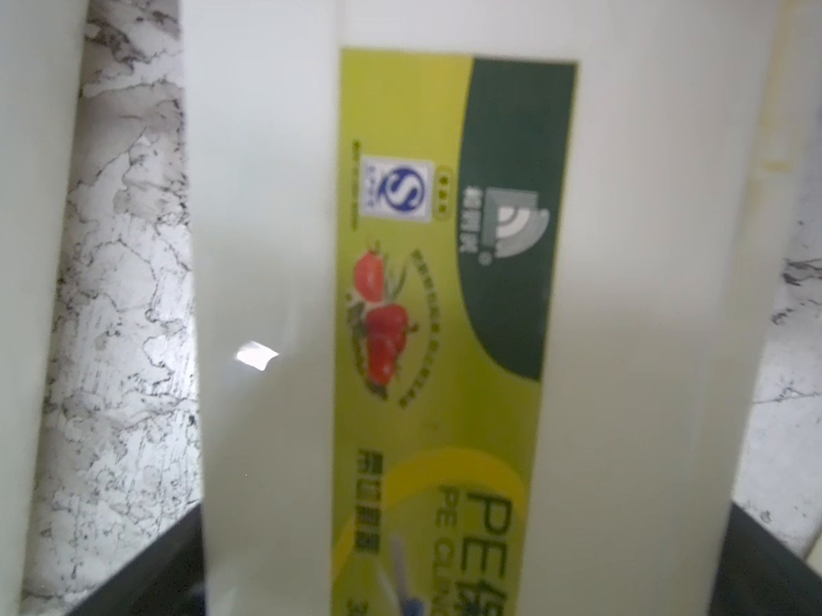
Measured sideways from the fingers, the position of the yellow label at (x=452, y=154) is 3 mm left.
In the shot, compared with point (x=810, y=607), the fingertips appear higher.
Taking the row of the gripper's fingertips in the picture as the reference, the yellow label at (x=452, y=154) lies above it.
